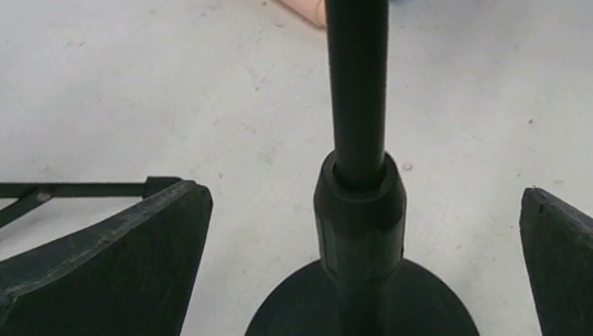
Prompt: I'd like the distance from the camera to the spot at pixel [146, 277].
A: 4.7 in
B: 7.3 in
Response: A: 4.7 in

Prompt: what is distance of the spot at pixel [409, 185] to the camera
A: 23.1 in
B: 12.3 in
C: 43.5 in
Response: B: 12.3 in

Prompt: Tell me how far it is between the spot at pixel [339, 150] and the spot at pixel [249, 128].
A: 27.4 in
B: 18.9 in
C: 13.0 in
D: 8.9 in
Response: D: 8.9 in

